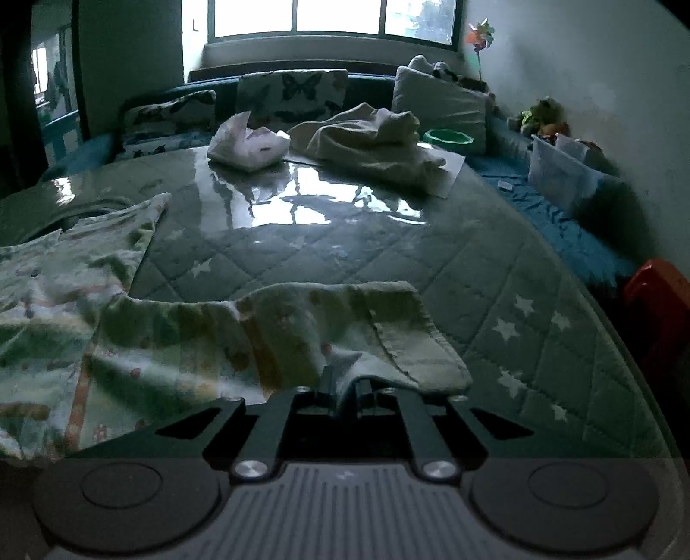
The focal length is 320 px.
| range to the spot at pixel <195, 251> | 27 centimeters |
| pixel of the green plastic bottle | no green plastic bottle visible |
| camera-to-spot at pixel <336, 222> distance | 31 centimeters |
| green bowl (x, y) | <449, 137> |
